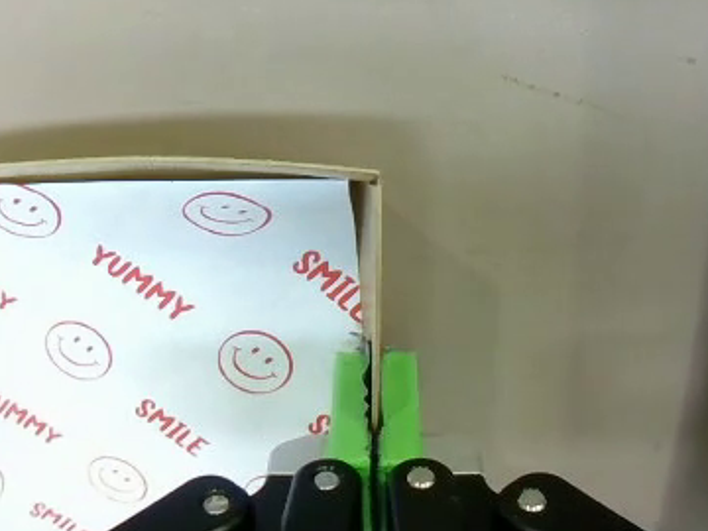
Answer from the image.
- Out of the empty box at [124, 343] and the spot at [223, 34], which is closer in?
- the spot at [223, 34]
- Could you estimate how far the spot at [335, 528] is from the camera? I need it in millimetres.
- 98 mm
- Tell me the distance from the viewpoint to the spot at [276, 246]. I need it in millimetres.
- 150 mm
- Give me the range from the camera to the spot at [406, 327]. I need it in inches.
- 6.3 in
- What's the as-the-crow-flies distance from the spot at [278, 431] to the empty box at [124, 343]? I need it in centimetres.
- 4.3 cm
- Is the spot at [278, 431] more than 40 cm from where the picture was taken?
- nope
